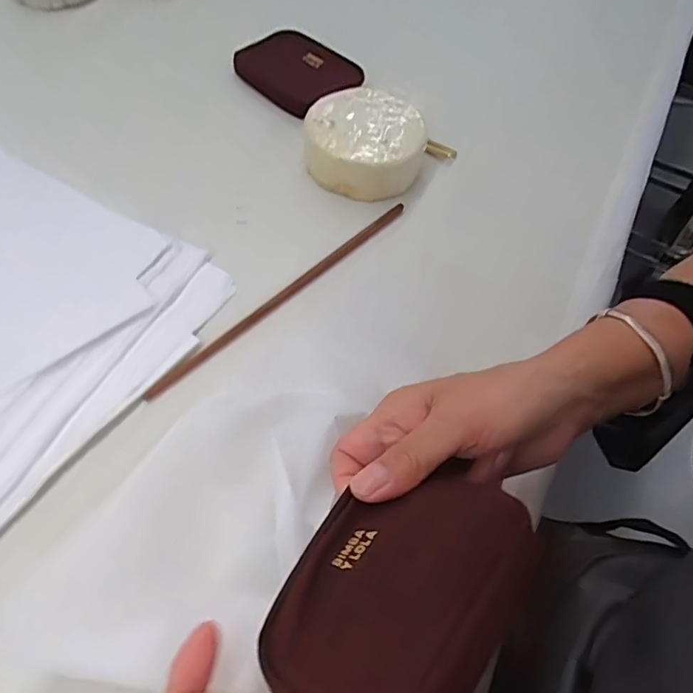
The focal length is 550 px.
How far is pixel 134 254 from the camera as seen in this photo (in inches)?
15.17

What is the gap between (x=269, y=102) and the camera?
20.08 inches

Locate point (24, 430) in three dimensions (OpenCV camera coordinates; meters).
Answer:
(-0.183, 0.047, 0.300)

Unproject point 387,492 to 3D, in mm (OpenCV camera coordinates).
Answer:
(18, 65, 242)

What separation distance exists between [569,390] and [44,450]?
0.915ft

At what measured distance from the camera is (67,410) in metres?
0.311

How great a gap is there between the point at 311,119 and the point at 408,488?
0.321 metres

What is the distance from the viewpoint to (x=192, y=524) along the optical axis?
0.848 feet

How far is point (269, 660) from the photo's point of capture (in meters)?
0.200

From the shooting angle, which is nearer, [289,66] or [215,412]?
[215,412]

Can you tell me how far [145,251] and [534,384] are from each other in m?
0.276

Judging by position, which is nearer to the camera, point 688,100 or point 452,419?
point 452,419

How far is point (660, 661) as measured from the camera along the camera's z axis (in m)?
0.237

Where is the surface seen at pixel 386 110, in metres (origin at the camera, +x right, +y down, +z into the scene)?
(0.032, -0.190, 0.455)

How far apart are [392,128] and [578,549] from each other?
1.144 feet

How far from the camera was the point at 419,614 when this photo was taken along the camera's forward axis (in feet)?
0.625

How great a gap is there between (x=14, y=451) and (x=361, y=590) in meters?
0.212

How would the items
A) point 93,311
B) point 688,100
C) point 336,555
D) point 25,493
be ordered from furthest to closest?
point 688,100 → point 93,311 → point 25,493 → point 336,555

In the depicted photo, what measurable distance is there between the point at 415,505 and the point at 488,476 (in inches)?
1.74

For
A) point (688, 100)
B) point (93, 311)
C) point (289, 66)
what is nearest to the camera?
point (93, 311)

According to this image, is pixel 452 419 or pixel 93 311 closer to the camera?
pixel 452 419

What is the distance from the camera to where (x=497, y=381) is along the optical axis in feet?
0.862

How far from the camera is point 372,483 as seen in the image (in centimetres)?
24.5
